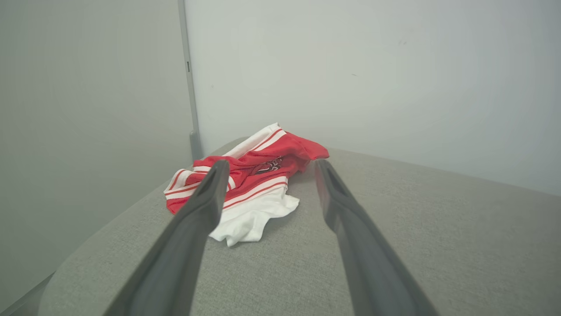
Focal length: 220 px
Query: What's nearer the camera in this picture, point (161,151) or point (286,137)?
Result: Point (286,137)
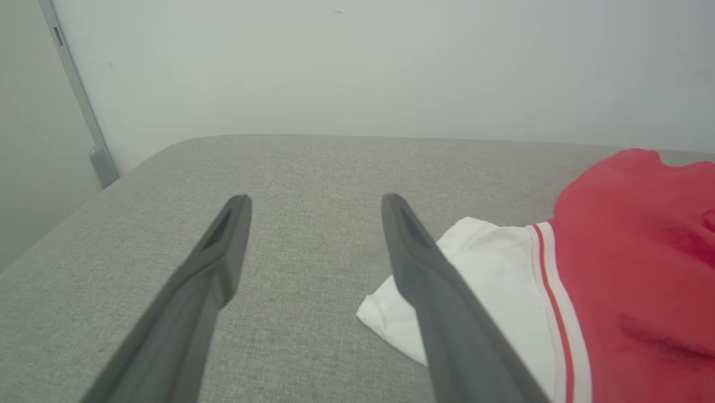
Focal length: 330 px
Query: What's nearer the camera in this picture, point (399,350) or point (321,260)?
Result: Point (399,350)
